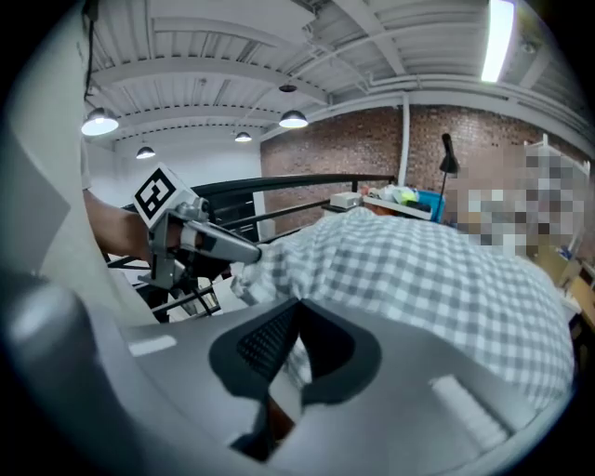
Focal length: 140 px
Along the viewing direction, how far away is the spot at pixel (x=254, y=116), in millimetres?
It's about 3513 millimetres away.
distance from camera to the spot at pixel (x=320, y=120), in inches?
124 inches or so.
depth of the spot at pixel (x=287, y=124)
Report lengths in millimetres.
That's 2283 millimetres.
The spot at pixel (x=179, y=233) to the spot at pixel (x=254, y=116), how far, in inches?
That's roughly 199 inches.
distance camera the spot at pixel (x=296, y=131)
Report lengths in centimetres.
Estimated at 392 centimetres.
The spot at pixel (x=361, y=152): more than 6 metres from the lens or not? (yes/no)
No
